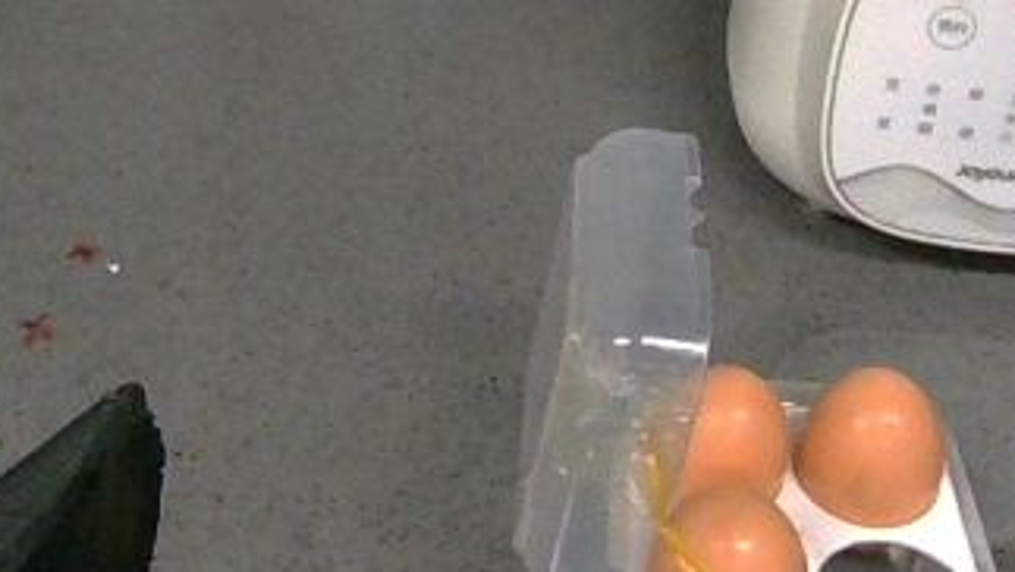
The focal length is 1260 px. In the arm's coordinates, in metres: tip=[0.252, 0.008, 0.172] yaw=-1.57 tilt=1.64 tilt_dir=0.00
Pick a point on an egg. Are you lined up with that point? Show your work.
Egg: pixel (868, 451)
Spot straight below the gripper: below the image
Gap right in the image ≈ 0.084 m
Gap up in the image ≈ 0.198 m
Image right, in the arm's axes = (cos(yaw), sin(yaw)) = (cos(-1.57), sin(-1.57)) = (0.001, -1.000)
Image up, in the arm's axes = (-sin(yaw), cos(yaw)) = (1.000, 0.001)
Move = gap right × image right + gap up × image up = 0.084 × (0.001, -1.000) + 0.198 × (1.000, 0.001) = (0.198, -0.084) m
Goal = tip + move = (0.252, 0.008) + (0.198, -0.084) = (0.450, -0.076) m
Length of the move = √(0.198² + (-0.084)²) = 0.215 m
Lined up (within 0.02 m)? 0.215 ≥ 0.02, so no
